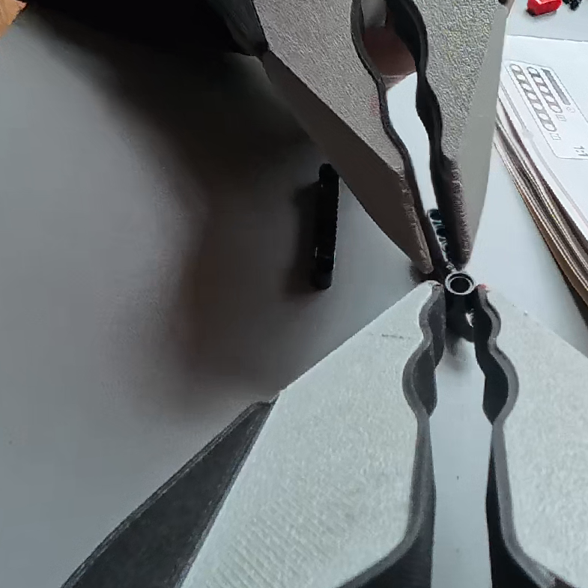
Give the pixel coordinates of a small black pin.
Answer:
(458, 282)

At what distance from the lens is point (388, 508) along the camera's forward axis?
7.5 cm

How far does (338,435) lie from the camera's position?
3.52 inches

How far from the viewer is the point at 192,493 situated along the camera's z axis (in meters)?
0.08

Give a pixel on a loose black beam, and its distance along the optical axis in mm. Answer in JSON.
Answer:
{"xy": [323, 225], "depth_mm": 230}

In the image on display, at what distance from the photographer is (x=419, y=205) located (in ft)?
0.49

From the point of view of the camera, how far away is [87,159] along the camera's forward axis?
253 millimetres

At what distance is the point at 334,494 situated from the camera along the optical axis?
7.9 centimetres

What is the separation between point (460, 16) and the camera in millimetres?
151

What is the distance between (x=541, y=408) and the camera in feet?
0.28

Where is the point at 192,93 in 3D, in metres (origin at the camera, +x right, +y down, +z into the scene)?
(-0.035, -0.082, 0.282)
